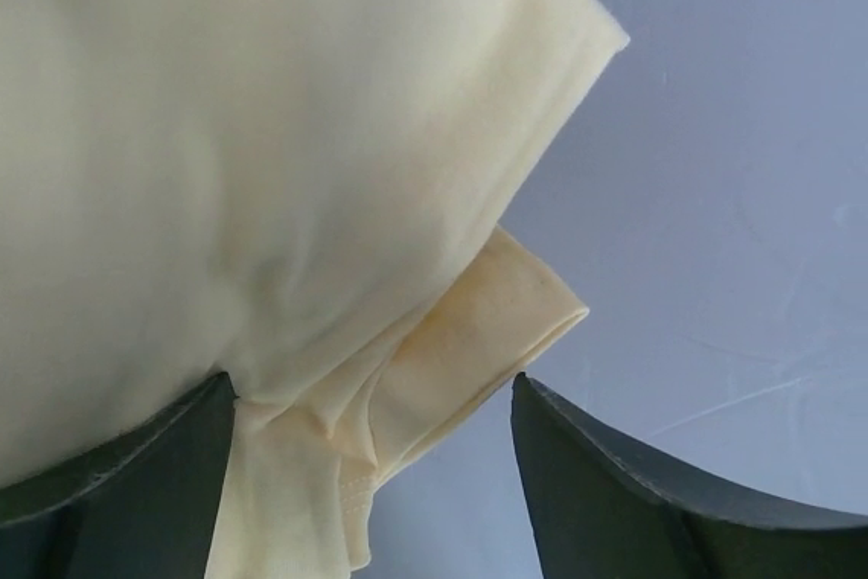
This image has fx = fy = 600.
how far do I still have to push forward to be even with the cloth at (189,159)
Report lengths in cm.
2.3 centimetres
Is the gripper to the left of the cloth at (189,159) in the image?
no
